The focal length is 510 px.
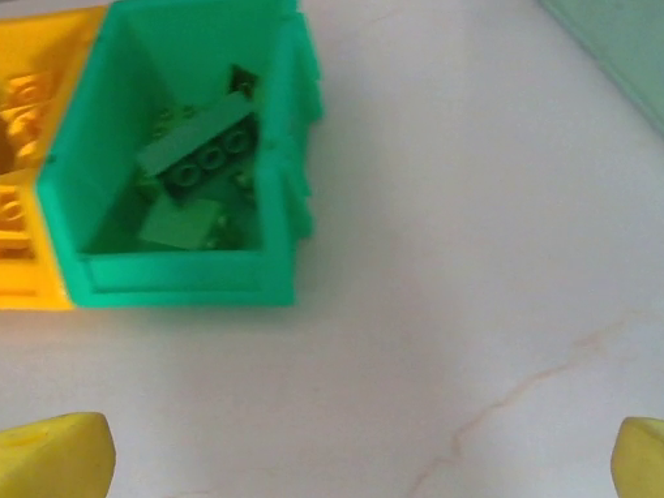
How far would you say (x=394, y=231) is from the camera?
29.1cm

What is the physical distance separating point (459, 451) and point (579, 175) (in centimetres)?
16.7

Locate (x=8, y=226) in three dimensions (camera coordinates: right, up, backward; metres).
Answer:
(-0.182, 0.013, -0.296)

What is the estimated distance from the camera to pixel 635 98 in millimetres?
290

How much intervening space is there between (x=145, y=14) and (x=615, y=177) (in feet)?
0.949

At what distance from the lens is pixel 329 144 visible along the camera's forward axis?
33.3 cm

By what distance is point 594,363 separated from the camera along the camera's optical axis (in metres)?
0.233

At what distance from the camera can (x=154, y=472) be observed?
0.827ft

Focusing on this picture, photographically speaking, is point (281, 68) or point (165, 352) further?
point (165, 352)

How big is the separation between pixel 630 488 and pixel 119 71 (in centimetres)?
31.8

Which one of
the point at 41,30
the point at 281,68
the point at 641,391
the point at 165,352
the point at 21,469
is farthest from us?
the point at 41,30

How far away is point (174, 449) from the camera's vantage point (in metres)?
0.256

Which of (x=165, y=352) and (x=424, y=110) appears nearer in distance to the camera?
(x=165, y=352)

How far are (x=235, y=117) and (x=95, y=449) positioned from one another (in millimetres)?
204

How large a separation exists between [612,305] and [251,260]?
178 millimetres

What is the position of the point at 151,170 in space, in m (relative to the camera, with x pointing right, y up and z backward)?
(-0.090, 0.039, -0.261)

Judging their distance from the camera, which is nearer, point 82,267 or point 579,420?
point 579,420

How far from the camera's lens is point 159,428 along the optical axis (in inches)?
10.33

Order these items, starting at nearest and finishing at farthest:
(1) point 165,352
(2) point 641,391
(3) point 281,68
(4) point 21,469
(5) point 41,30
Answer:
(4) point 21,469 → (2) point 641,391 → (3) point 281,68 → (1) point 165,352 → (5) point 41,30

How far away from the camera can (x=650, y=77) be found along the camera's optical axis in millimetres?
270

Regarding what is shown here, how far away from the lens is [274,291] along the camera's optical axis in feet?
0.815

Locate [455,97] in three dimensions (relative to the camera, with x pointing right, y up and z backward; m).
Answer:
(0.081, 0.099, -0.330)

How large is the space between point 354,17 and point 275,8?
0.356 ft
